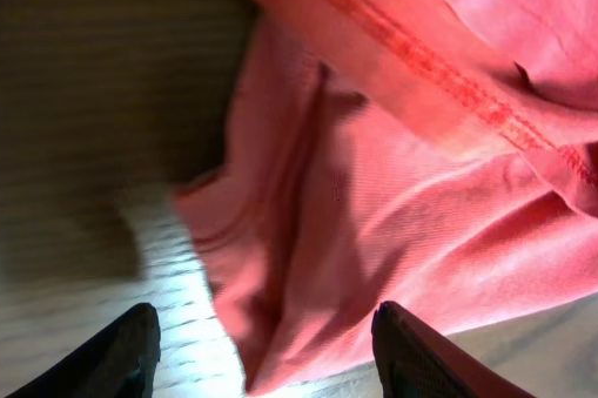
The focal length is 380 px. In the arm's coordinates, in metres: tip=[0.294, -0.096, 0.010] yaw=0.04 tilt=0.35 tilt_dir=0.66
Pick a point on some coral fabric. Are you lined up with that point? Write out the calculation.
Coral fabric: at (422, 186)
Going straight down, the gripper lands at: (244, 282)
Error right in the image ≈ 0.056 m
Error up in the image ≈ 0.028 m
Image right, in the arm's axes = (cos(yaw), sin(yaw)) = (cos(0.04), sin(0.04)) = (0.999, 0.040)
Image up, in the arm's axes = (-sin(yaw), cos(yaw)) = (-0.040, 0.999)
Move = error right * image right + error up * image up = 0.056 * (0.999, 0.040) + 0.028 * (-0.040, 0.999) = (0.055, 0.030) m
Target = tip + move = (0.294, -0.096) + (0.055, 0.030) = (0.349, -0.066) m
Length of the move = sqrt(0.055^2 + 0.030^2) = 0.063 m
Lined up (within 0.02 m)? 0.063 >= 0.02, so no
